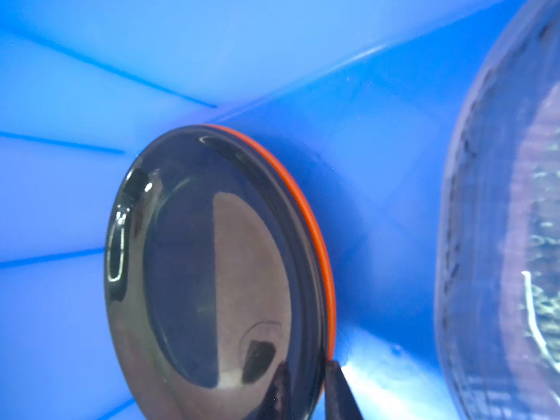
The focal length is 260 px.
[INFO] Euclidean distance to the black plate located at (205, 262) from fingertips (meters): 0.07
